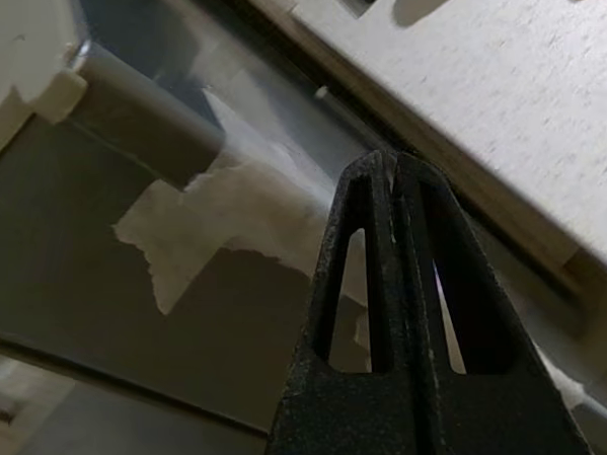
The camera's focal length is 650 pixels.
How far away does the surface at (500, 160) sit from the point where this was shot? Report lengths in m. 0.445
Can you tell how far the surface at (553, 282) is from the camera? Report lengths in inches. 45.9
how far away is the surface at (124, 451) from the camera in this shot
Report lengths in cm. 93.7
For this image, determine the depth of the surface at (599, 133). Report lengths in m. 0.397
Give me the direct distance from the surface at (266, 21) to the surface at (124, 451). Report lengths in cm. 61.5
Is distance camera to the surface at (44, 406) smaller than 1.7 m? Yes.
